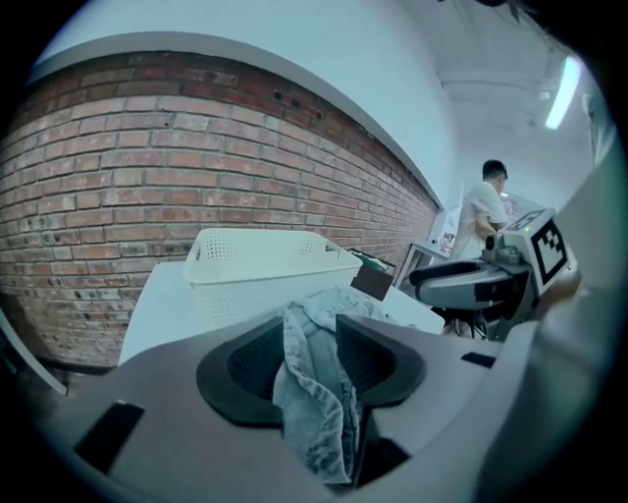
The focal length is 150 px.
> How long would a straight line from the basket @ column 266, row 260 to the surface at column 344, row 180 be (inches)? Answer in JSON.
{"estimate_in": 22.0}
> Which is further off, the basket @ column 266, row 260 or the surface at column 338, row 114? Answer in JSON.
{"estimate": "surface at column 338, row 114"}
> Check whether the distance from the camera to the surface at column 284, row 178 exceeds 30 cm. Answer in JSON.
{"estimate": true}
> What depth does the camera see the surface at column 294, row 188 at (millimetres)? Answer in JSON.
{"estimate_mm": 574}
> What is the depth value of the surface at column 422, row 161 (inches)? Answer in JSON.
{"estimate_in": 35.2}
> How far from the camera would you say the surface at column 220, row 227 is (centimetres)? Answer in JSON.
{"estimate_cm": 46.5}
